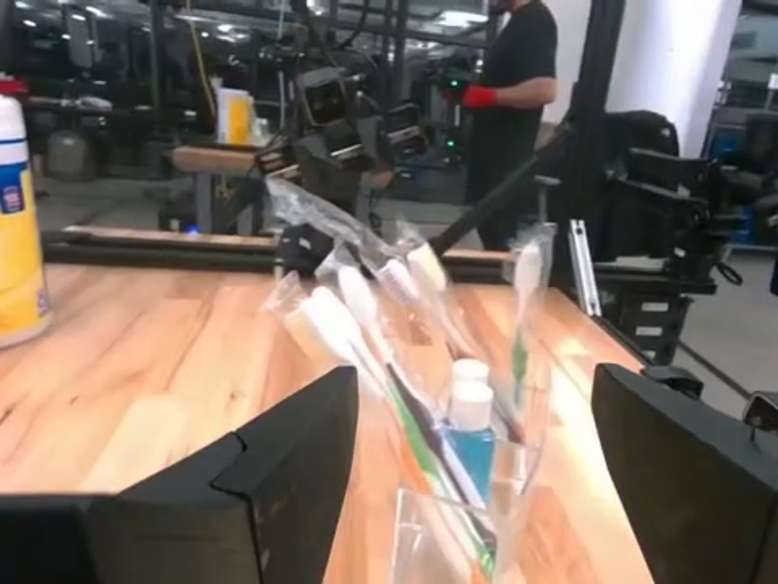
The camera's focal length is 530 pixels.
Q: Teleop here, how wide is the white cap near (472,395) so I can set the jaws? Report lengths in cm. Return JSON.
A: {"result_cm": 2.5}
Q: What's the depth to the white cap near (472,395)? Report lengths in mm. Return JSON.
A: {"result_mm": 305}
